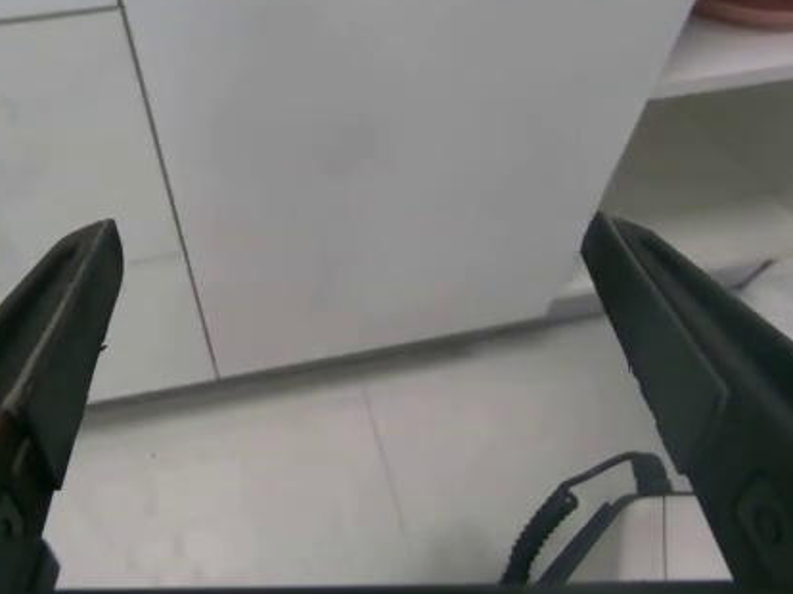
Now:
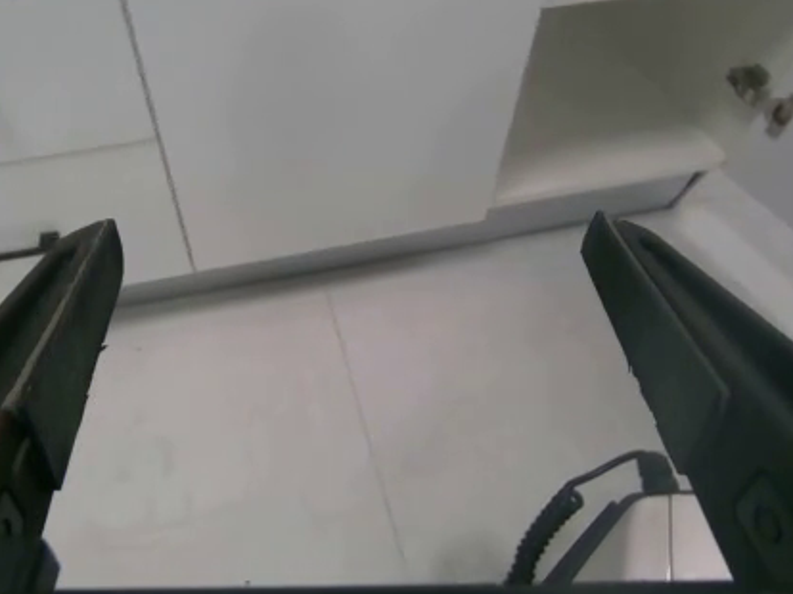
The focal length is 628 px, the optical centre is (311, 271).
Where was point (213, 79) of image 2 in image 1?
[256, 192]
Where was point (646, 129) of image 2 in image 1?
[722, 207]
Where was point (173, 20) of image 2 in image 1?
[211, 131]
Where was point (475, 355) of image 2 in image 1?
[535, 470]
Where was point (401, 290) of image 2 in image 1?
[447, 387]
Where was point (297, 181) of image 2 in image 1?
[344, 289]
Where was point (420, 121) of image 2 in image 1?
[491, 226]
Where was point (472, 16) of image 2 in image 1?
[567, 117]
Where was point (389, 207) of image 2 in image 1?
[444, 310]
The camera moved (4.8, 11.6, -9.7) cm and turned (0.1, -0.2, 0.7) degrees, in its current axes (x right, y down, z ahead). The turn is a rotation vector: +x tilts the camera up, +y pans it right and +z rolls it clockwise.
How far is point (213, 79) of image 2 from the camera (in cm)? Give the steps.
Same point in image 1: (256, 192)
Lens distortion: small
Corrected for the turn = (256, 192) rotated by (-0.1, 0.2, -0.7) degrees = (257, 194)
Parallax in y = 194 − 79 = 115 px
Pixels from centre = 194 − 271 = -77 px
Depth = (focal length × move down − pixels from centre × move ahead) ÷ parallax = (628 × 11.6 − (-77) × (-9.7)) ÷ 115 = (7284.8 − 746.9) ÷ 115 = 6537.9 ÷ 115 = 56.9 cm
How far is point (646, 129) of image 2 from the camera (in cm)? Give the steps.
Same point in image 1: (722, 207)
Lens distortion: small
Corrected for the turn = (722, 207) rotated by (-0.1, 0.2, -0.7) degrees = (724, 203)
Parallax in x = 724 − 646 = 78 px
Pixels from centre = 724 − 311 = 413 px
Depth = (focal length × move right − pixels from centre × move ahead) ÷ parallax = (628 × 4.8 − 413 × (-9.7)) ÷ 78 = (3014.4 − (-4006.1)) ÷ 78 = 7020.5 ÷ 78 = 90.0 cm
